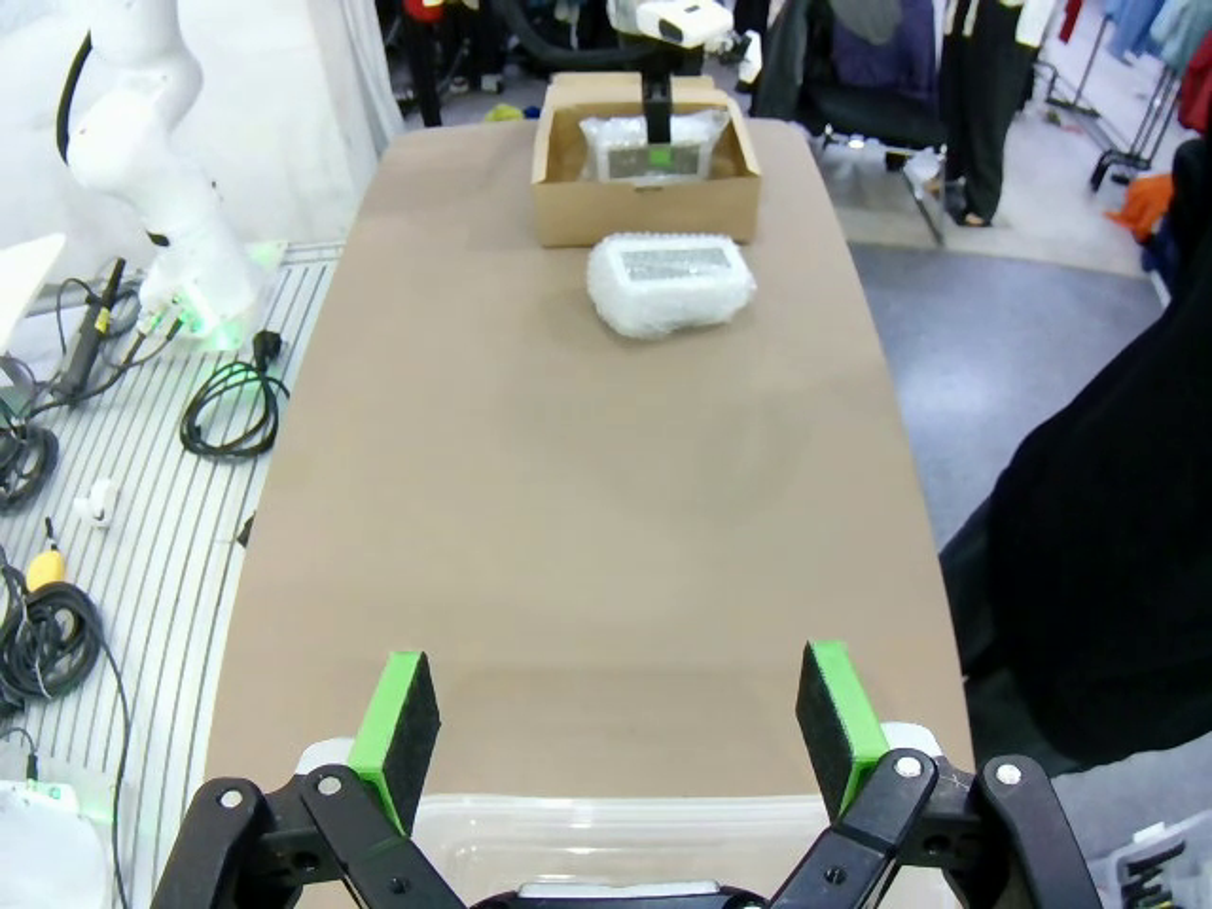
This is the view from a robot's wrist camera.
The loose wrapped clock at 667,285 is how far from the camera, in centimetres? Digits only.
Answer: 62.0
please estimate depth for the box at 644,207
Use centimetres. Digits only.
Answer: 70.1
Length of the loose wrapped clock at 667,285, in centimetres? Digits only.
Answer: 16.0
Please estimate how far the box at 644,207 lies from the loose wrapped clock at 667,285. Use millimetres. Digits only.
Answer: 137
